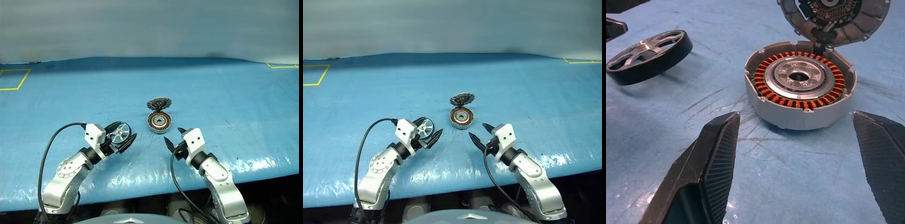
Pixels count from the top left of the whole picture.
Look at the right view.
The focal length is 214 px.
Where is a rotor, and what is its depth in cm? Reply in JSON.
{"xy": [649, 56], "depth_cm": 20.4}
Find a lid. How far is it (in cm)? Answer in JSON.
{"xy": [834, 2], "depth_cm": 17.6}
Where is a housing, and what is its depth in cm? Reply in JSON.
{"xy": [801, 86], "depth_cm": 17.8}
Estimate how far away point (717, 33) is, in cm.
29.3
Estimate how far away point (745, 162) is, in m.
0.16
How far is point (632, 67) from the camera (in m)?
0.19
